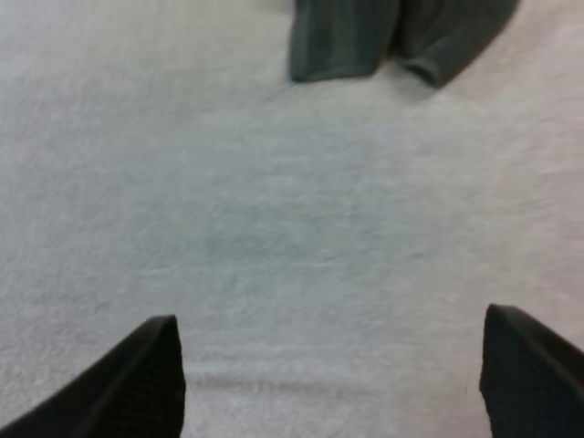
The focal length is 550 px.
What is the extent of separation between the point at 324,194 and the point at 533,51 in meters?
0.215

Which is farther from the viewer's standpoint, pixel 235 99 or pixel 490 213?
pixel 235 99

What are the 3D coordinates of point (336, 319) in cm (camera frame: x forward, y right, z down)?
(40.9, 2.8, 6.8)

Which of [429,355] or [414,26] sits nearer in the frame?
[429,355]

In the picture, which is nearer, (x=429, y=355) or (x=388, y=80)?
(x=429, y=355)

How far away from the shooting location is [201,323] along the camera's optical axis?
428 mm

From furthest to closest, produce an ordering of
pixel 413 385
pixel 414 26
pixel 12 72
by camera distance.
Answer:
1. pixel 12 72
2. pixel 414 26
3. pixel 413 385

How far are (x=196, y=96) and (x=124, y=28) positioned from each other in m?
0.134

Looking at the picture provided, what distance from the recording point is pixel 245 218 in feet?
1.511

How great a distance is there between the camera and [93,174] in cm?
51.2

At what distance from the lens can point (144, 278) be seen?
0.455 metres

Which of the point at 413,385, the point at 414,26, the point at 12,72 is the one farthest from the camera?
the point at 12,72

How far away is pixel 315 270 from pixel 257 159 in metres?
0.118

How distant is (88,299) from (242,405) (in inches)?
6.30

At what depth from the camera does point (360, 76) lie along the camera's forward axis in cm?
49.9

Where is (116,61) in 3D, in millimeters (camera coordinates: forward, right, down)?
(570, -185, -169)

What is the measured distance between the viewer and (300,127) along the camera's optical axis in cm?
49.0

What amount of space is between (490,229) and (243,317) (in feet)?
0.646

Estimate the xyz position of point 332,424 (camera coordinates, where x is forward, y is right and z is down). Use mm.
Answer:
(377, 23, 133)

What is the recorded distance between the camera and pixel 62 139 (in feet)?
1.766

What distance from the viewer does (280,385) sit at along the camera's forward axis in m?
0.395

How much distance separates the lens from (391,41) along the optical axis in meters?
0.486

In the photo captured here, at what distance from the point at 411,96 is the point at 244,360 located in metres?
0.261
